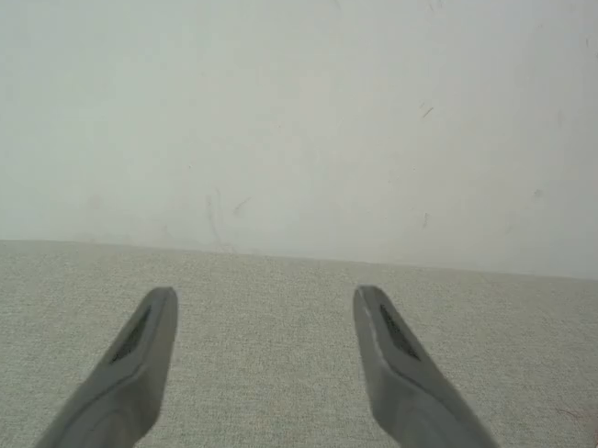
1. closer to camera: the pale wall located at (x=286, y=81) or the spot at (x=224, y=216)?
The pale wall located at (x=286, y=81).
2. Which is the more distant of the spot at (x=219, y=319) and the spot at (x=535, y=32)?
The spot at (x=535, y=32).
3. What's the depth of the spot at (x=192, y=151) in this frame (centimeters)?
51.6 cm.
